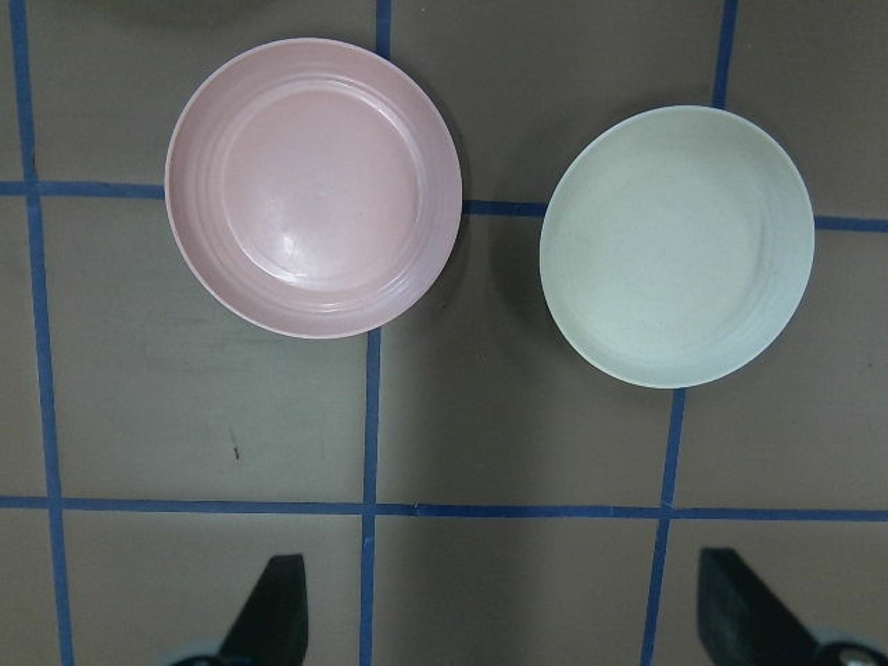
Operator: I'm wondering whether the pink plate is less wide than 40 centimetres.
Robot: yes
